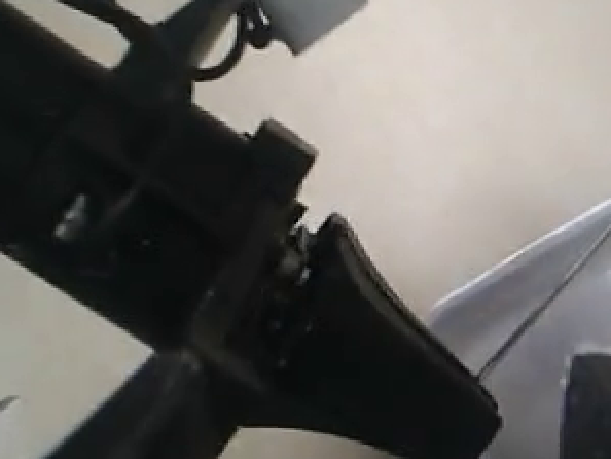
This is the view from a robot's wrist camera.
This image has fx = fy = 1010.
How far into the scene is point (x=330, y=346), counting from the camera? Approx. 23.8 cm
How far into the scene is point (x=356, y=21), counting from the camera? Approx. 43.6 cm
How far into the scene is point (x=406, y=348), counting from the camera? Approx. 24.2 cm
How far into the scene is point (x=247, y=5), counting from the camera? Approx. 24.3 cm
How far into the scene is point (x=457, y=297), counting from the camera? Approx. 36.2 cm
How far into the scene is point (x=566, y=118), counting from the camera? Approx. 36.9 cm
